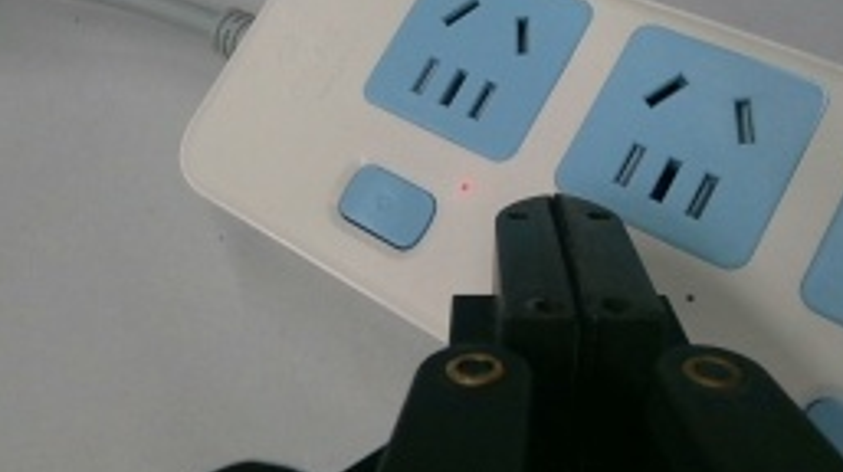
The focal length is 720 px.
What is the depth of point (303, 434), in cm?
15.1
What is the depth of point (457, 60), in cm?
13.3
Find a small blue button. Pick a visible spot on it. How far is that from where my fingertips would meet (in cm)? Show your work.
Where the fingertips would meet: at (534, 241), depth ≈ 11.2 cm
Small blue button: at (385, 204), depth ≈ 12.8 cm
Forward = object depth − fingertip depth = 12.8 − 11.2 = 1.6 cm
Right of the fingertips ≈ -2.5 cm
Down from the fingertips ≈ -0.6 cm
Total distance = √(forward² + right² + down²) = √(1.6² + (-2.5)² + (-0.6)²) = 3.0 cm
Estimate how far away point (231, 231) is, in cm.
17.1
